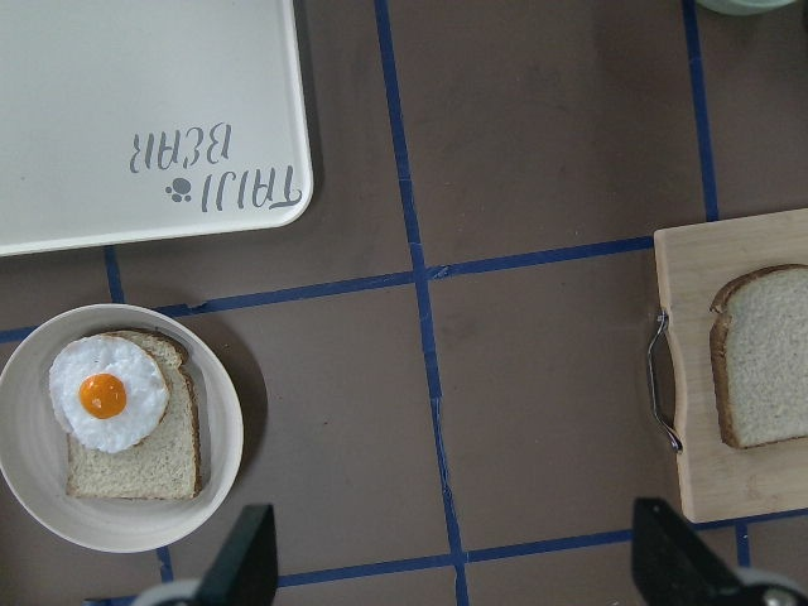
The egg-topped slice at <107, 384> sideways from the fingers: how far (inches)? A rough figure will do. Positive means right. -10
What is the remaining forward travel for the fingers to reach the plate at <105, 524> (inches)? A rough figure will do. 12
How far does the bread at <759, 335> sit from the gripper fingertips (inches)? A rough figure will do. 15
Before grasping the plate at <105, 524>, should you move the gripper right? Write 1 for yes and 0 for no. 0
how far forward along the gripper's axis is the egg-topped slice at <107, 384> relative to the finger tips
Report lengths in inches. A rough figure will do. 11
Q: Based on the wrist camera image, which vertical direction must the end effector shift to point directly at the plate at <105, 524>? down
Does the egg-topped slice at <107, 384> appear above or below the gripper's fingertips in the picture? above
